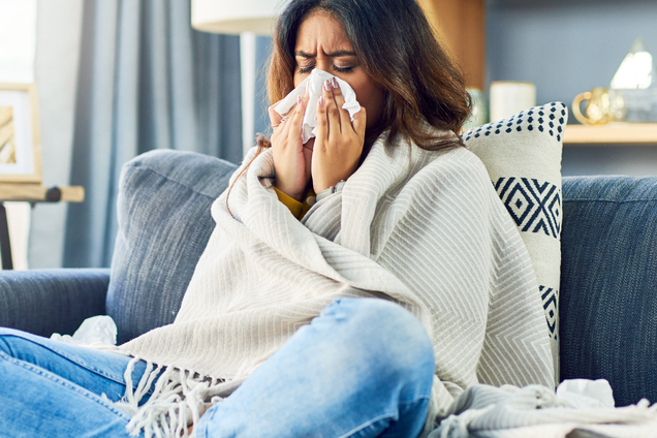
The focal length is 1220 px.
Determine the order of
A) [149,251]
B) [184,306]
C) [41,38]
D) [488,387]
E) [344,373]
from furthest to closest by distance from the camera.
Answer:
[41,38] → [149,251] → [184,306] → [488,387] → [344,373]

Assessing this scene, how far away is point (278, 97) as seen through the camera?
1960mm

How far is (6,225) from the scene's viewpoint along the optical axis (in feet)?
9.34

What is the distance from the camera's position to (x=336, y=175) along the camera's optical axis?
1727mm

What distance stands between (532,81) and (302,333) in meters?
2.32

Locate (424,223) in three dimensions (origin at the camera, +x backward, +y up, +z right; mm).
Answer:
(-1601, -6, 124)

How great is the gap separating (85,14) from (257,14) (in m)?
0.63

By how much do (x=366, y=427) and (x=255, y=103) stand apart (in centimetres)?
253

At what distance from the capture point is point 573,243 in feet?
5.92

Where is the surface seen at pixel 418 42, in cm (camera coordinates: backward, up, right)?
(-180, 26, 13)

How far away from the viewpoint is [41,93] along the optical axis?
10.4ft

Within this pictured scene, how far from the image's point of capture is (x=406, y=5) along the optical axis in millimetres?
1811

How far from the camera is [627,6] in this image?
3.36 m

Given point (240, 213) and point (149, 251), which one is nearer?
point (240, 213)

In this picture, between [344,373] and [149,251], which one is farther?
[149,251]

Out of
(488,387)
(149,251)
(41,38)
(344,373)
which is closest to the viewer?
(344,373)

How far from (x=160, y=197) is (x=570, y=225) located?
28.4 inches

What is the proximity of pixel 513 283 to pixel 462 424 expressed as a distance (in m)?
0.33

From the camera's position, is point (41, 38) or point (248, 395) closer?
point (248, 395)

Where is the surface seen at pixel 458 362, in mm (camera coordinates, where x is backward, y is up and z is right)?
(-1518, -177, 160)

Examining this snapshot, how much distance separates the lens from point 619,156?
336cm

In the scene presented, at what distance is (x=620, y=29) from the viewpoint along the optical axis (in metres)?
3.37

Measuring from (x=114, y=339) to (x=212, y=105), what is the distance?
1.72 m
